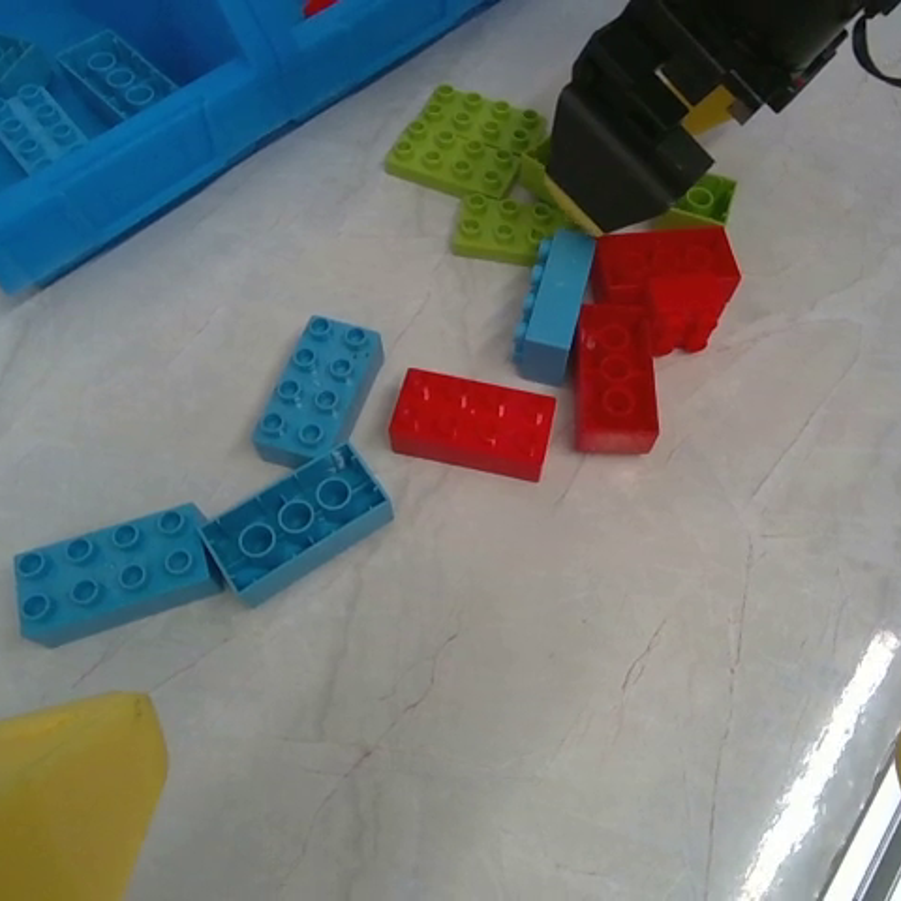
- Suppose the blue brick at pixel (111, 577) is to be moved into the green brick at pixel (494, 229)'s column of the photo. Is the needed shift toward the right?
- yes
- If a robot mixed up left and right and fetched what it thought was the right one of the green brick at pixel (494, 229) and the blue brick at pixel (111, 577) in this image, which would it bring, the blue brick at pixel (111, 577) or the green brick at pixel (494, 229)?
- the blue brick
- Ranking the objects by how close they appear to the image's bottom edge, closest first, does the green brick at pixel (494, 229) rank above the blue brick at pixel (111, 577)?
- no
